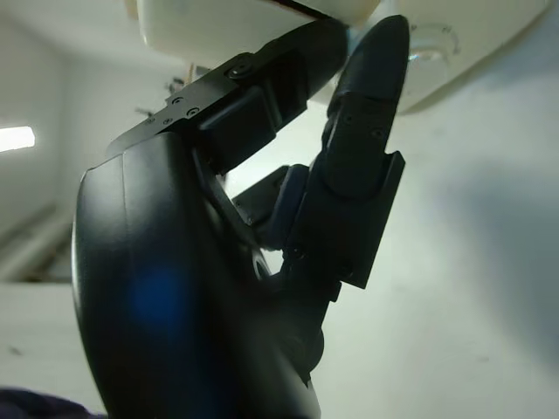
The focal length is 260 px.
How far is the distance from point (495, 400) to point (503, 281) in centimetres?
4.8

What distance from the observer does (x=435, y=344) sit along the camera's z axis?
124mm

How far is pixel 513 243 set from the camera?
101mm

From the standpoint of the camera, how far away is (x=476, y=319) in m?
0.111

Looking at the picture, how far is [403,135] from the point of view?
0.151 m

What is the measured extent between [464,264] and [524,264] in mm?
22

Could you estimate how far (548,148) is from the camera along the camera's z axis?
0.093 metres

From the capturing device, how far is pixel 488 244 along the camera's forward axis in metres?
0.108

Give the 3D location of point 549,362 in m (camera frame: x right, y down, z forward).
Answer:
(0.098, 0.057, 0.087)

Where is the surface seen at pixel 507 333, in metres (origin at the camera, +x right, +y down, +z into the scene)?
(0.093, 0.052, 0.100)

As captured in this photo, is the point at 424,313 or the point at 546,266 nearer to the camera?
the point at 546,266

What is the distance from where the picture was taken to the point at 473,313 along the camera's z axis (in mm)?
112

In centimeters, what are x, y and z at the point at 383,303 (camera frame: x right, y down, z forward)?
(6.5, 5.9, 15.3)

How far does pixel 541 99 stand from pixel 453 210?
2.11 inches

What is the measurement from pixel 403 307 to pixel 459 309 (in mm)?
29

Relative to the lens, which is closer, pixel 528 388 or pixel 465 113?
pixel 528 388

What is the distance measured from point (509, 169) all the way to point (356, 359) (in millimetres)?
138

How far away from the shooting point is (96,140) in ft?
9.070

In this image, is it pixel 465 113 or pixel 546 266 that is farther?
pixel 465 113

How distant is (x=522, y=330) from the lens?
0.096 meters

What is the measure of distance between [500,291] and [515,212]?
0.107 feet
